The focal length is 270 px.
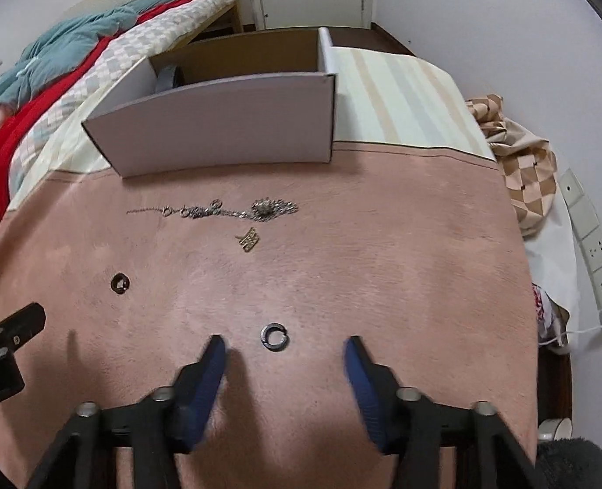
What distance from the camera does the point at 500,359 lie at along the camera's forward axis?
0.12 meters

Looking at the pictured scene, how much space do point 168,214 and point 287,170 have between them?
0.292ft

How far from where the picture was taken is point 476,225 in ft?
0.53

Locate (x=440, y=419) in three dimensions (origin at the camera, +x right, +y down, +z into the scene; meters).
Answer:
(0.043, 0.050, 0.059)

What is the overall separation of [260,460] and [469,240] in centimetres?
17.9

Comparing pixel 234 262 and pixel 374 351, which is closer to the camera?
pixel 374 351

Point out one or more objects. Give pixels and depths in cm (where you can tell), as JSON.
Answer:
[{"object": "white cardboard box", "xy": [217, 128], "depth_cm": 16.1}, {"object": "dark ring", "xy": [119, 282]}, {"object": "thin silver chain", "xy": [217, 210]}]

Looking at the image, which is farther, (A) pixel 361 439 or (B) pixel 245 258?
(B) pixel 245 258

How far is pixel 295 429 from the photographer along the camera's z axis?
0.11 metres

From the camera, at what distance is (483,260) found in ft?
0.49

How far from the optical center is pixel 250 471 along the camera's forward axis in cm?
9.4

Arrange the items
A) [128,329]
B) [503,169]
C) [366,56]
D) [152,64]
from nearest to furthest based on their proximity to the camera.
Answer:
[128,329] → [152,64] → [366,56] → [503,169]

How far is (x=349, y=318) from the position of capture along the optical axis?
0.13 m

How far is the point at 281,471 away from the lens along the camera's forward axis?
9.5 cm

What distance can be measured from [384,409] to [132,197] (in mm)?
216

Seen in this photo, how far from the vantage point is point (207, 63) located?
21.4 centimetres

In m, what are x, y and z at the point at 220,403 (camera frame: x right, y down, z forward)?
(-0.039, 0.078, 0.112)

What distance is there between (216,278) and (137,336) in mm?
60
